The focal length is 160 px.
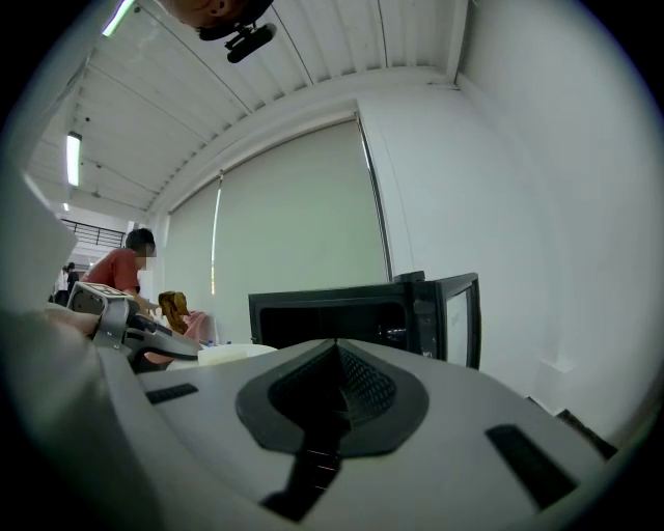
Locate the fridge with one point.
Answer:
(353, 310)

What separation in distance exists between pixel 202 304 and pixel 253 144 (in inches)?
75.38

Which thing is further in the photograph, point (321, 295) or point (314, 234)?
point (314, 234)

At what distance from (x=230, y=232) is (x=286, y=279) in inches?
33.72

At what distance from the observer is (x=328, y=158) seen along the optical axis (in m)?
1.21

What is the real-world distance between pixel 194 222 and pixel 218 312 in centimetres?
131.0

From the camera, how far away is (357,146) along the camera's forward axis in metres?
1.15

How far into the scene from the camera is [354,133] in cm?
117.2

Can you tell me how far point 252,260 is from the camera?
130.5cm

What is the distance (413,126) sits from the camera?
823 mm

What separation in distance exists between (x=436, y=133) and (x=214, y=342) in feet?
8.99

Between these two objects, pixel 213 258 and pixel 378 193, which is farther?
pixel 213 258

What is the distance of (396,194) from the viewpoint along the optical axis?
2.680 feet

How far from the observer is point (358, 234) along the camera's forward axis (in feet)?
3.53

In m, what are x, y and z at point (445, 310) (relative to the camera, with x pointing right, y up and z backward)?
(0.151, -0.065, -0.185)

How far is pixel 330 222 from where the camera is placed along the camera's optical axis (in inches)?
44.89

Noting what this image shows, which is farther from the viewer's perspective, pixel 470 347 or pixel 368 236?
pixel 368 236

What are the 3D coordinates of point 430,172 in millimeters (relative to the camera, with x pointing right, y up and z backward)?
(564, 541, -777)
